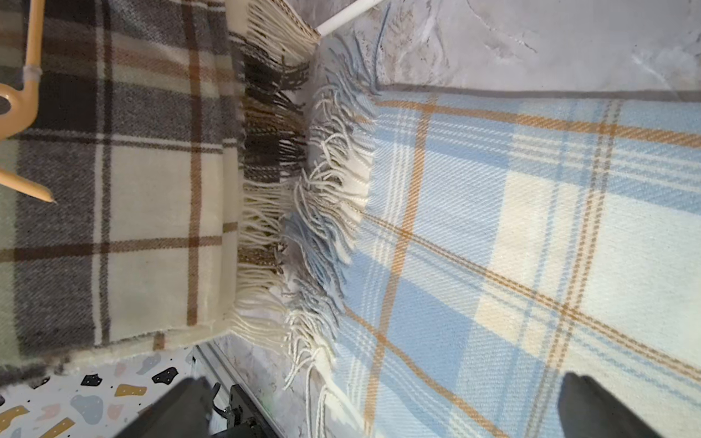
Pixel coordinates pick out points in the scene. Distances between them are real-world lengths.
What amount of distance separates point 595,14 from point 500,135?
3.58 inches

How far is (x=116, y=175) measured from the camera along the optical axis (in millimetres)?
294

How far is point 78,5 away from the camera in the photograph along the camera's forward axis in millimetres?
273

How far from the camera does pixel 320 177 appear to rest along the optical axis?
1.503 ft

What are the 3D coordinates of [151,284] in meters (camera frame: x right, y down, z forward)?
(-0.154, 0.046, 0.317)

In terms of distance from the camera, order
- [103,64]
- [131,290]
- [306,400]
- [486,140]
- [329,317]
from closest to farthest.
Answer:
1. [486,140]
2. [103,64]
3. [131,290]
4. [329,317]
5. [306,400]

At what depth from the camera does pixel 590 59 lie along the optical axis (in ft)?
0.707

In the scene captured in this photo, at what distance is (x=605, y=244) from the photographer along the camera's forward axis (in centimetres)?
20.0

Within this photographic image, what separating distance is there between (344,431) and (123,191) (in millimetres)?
306

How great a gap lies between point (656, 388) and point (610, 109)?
0.142 meters

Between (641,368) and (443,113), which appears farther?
(443,113)

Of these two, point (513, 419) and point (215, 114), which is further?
point (215, 114)

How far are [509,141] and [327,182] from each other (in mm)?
239

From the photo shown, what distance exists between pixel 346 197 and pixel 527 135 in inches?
8.25

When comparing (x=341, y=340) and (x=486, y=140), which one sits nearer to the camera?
(x=486, y=140)

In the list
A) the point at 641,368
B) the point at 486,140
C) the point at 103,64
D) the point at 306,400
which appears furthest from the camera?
the point at 306,400

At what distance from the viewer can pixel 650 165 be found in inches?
7.14

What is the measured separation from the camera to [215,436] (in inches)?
21.21

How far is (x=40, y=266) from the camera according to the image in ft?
0.927

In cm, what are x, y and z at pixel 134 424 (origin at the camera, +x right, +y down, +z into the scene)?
(-4.3, 3.8, 8.5)

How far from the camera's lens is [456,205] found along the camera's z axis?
0.282 meters

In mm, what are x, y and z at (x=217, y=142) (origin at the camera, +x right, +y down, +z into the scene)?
(-112, -62, 328)

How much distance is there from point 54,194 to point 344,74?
0.918ft
